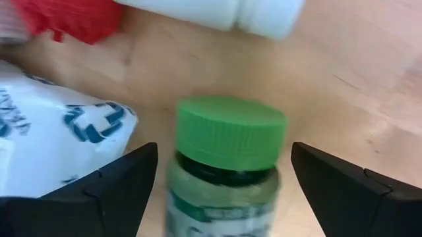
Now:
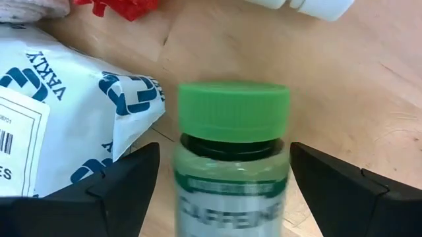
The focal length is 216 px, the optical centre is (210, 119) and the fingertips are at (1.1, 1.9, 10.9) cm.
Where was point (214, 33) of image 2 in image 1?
[177, 52]
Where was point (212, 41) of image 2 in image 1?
[175, 60]
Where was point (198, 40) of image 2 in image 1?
[161, 59]
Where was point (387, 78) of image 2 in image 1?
[342, 88]
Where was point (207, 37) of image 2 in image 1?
[170, 57]
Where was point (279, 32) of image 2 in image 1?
[238, 50]
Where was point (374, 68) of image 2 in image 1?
[331, 81]
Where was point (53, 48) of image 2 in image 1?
[16, 82]
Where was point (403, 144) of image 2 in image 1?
[360, 146]
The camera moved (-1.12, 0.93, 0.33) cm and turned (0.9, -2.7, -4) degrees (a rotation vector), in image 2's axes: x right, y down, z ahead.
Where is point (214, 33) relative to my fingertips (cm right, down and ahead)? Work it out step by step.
Same point in image 1: (177, 52)
Lens distortion: small
Corrected for the turn = (177, 52) rotated by (-0.9, 2.7, 4) degrees = (192, 54)
Parallax in x = 192 - 214 = -22 px
Pixels from centre = 192 - 210 = -18 px
Depth = (focal length × move right - pixels from centre × move ahead) / parallax = (216 × (-1.12) - (-18) × 0.33) / (-22) = (-241.92 - (-5.94)) / (-22) = -235.98 / (-22) = 10.7 cm
Right of the camera = (x - centre x) × depth / focal length = (214 - 210) × 10.7 / 216 = 0.2 cm
Down from the camera = (y - centre y) × depth / focal length = (33 - 119) × 10.7 / 216 = -4.3 cm
From the fingertips = (right, down, depth) - fingertips = (0.2, -4.3, 10.7) - (1.1, 1.9, 10.9) = (-0.9, -6.2, -0.2) cm
If I closed now, would that point be between the fingertips? no
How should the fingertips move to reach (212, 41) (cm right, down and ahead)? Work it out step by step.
Same point in image 1: (175, 60)
Lens distortion: small
Corrected for the turn = (175, 60) rotated by (-0.9, 2.7, 4) degrees = (190, 62)
Parallax in x = 190 - 212 = -22 px
Pixels from centre = 190 - 210 = -20 px
Depth = (focal length × move right - pixels from centre × move ahead) / parallax = (216 × (-1.12) - (-20) × 0.33) / (-22) = (-241.92 - (-6.6)) / (-22) = -235.32 / (-22) = 10.7 cm
Right of the camera = (x - centre x) × depth / focal length = (212 - 210) × 10.7 / 216 = 0.1 cm
Down from the camera = (y - centre y) × depth / focal length = (41 - 119) × 10.7 / 216 = -3.9 cm
From the fingertips = (right, down, depth) - fingertips = (0.1, -3.9, 10.7) - (1.1, 1.9, 10.9) = (-1.0, -5.8, -0.2) cm
If I closed now, would that point be between the fingertips? no
